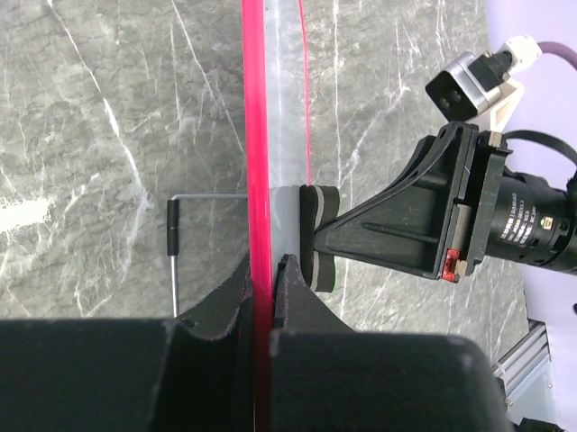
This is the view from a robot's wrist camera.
- distance from camera to pixel (83, 276) (centimetres): 30
- measured depth of pixel (350, 268) (centimetres): 46
- est. distance pixel (226, 90) to pixel (526, 79) (centimetres): 58
- pixel (350, 268) to pixel (268, 279) straight line (centimetres): 37
